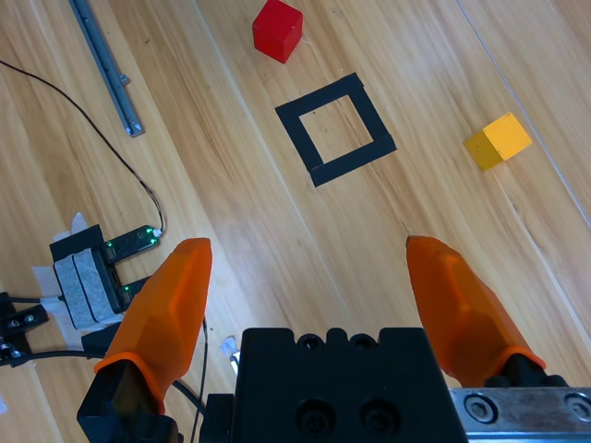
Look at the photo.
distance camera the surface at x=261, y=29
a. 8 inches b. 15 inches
b
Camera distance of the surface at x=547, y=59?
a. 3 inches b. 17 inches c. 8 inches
b
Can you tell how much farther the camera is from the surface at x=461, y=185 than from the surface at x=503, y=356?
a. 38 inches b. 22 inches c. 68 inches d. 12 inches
d
